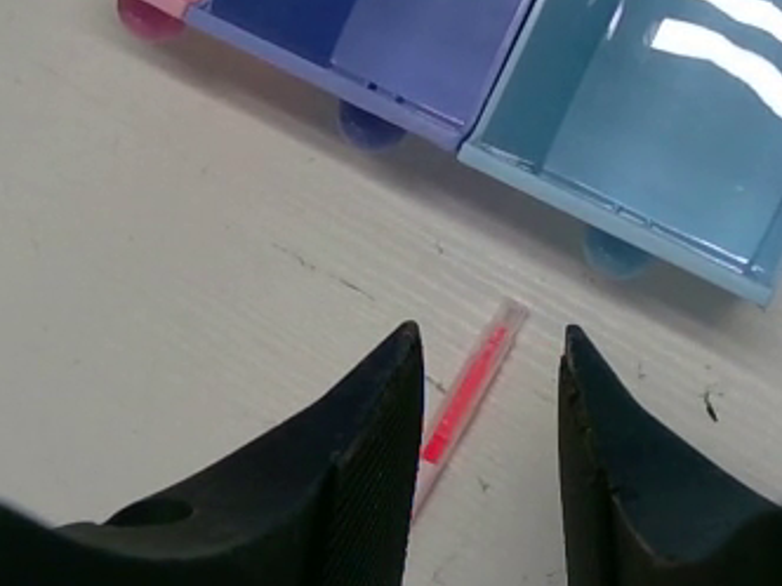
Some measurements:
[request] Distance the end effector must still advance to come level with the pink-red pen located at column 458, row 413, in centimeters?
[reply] 5.5 cm.
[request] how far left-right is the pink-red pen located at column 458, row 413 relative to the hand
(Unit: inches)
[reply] Left by 0.6 in.
